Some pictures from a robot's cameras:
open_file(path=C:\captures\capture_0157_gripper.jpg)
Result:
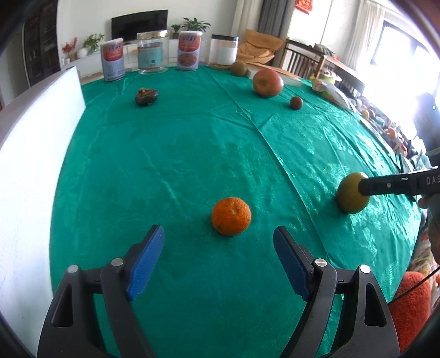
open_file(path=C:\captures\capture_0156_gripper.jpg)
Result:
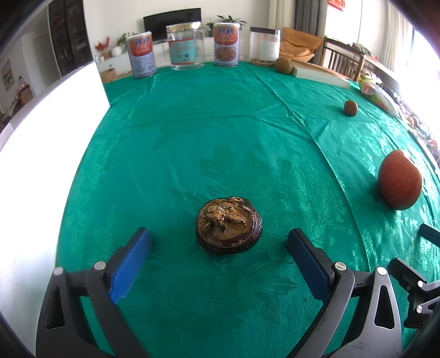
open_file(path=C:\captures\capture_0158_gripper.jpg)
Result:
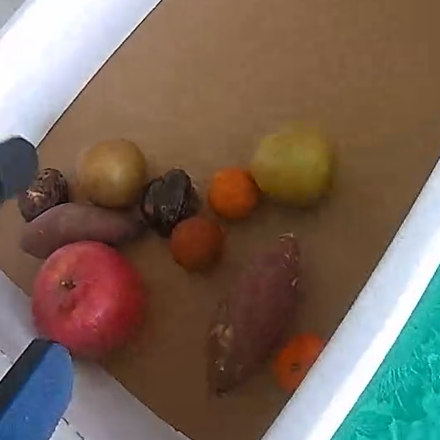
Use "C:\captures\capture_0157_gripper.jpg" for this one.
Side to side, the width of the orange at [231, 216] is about 3cm.
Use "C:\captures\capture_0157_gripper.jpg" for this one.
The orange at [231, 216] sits 13cm from the camera.
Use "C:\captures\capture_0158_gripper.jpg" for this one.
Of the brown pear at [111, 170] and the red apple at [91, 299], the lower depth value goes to the red apple.
